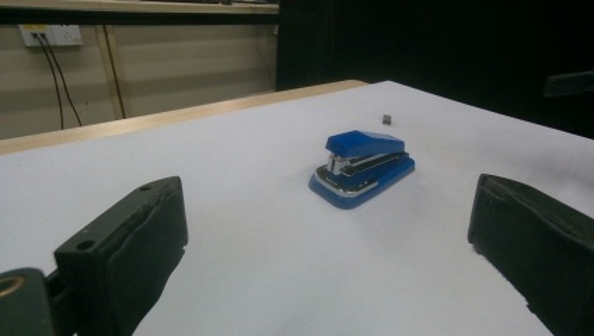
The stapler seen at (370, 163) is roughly 7.1 cm across.
